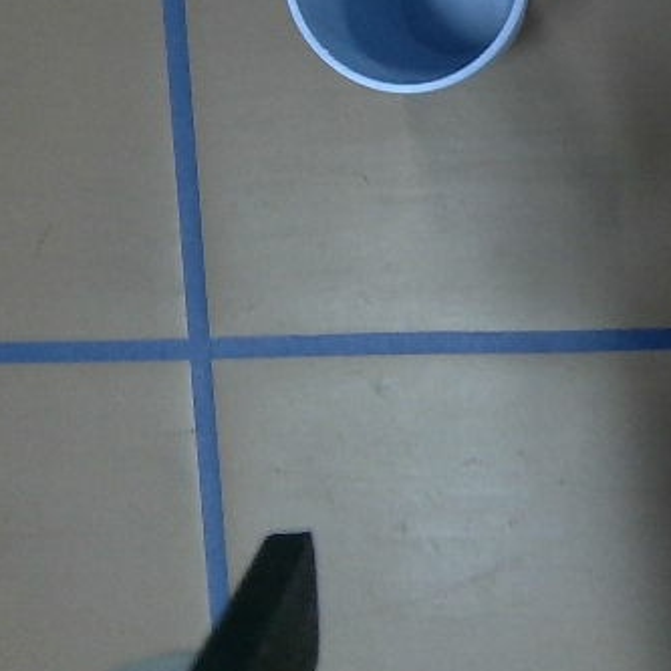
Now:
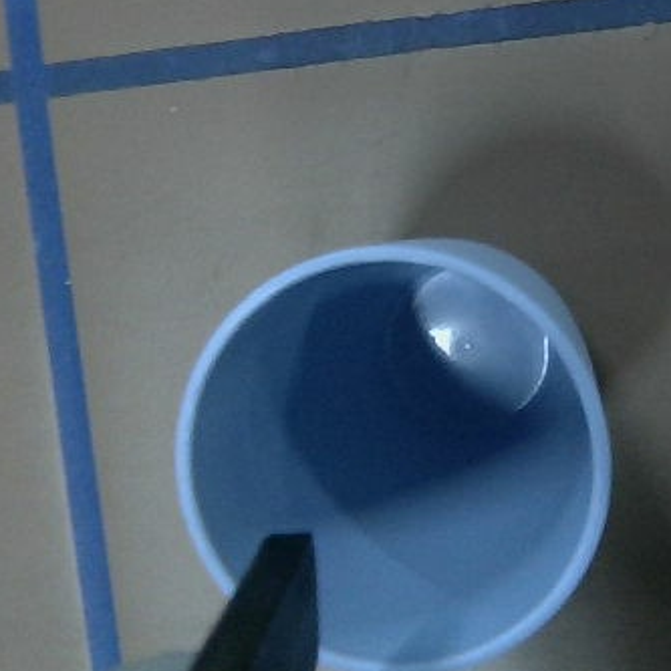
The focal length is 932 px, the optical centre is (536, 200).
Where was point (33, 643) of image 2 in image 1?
[135, 198]
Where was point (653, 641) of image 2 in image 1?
[562, 213]
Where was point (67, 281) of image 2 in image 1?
out of view
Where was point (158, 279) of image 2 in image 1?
out of view
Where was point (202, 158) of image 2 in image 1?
out of view
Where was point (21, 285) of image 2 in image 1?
out of view
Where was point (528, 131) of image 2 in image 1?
out of view
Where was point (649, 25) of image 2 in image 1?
out of view
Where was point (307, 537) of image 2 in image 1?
on the gripper
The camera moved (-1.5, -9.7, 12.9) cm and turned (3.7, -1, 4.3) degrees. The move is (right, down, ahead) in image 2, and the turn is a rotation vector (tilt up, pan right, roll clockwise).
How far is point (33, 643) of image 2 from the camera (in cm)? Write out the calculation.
Same point in image 1: (135, 198)
Lens distortion: small
Corrected for the turn = (135, 198) rotated by (-3.7, 1, -4.3) degrees = (156, 287)
Disparity in y = 287 - 643 = -356 px
Pixels from centre = 287 - 200 = 87 px
Depth = (focal length * move down - pixels from centre * move ahead) / disparity = (932 * (-9.7) - 87 * 12.9) / (-356) = (-9040.4 - 1122.3) / (-356) = -10162.7 / (-356) = 28.5 cm
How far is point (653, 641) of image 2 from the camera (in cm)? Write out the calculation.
Same point in image 1: (562, 213)
Lens distortion: small
Corrected for the turn = (562, 213) rotated by (-3.7, 1, -4.3) degrees = (582, 271)
Disparity in y = 271 - 641 = -370 px
Pixels from centre = 271 - 200 = 71 px
Depth = (focal length * move down - pixels from centre * move ahead) / disparity = (932 * (-9.7) - 71 * 12.9) / (-370) = (-9040.4 - 915.9) / (-370) = -9956.3 / (-370) = 26.9 cm
